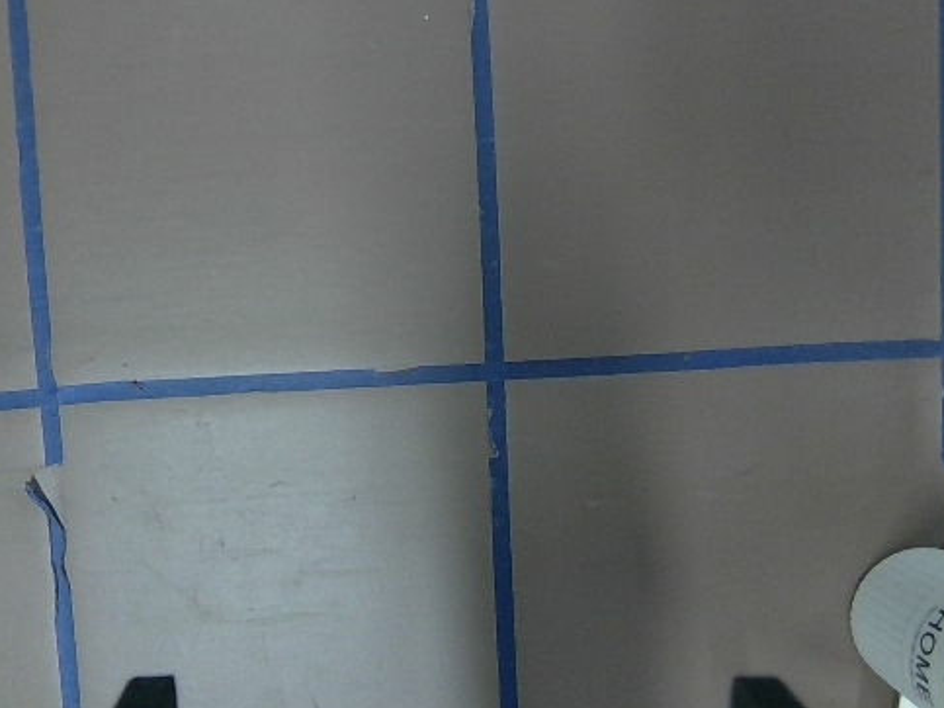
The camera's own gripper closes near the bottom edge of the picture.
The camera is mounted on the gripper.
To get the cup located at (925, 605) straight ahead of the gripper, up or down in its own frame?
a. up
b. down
b.

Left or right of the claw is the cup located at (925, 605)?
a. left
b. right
b.

